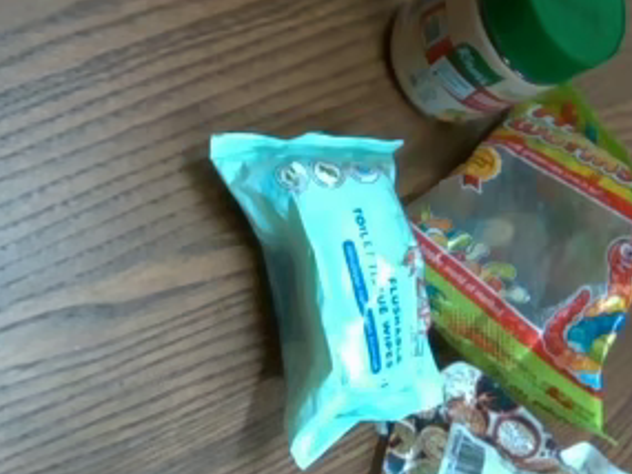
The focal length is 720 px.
The z-distance from the camera to the spot at (x=100, y=364) is two hundred fifty-one millimetres.
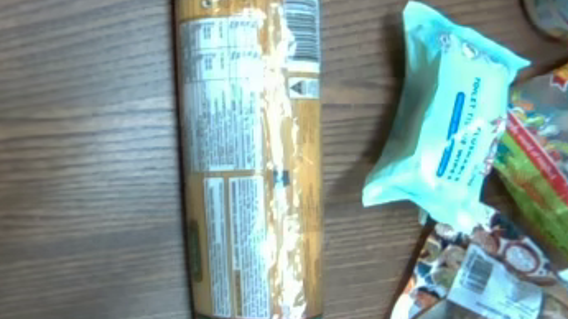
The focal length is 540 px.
The z-distance from the camera to the spot at (x=442, y=290) is three hundred fifty-four millimetres.
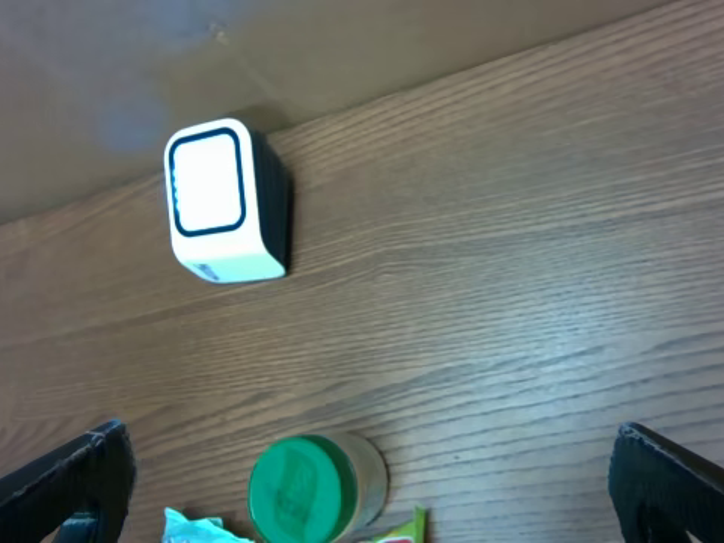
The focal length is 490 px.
The z-distance from the camera to the spot at (x=662, y=184) is three hundred forty-one millimetres.
